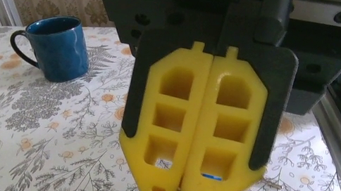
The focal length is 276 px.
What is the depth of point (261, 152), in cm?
8.7
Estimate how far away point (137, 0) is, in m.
0.105
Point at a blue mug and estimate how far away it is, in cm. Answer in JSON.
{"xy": [57, 47], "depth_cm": 42.5}
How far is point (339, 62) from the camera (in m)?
0.108
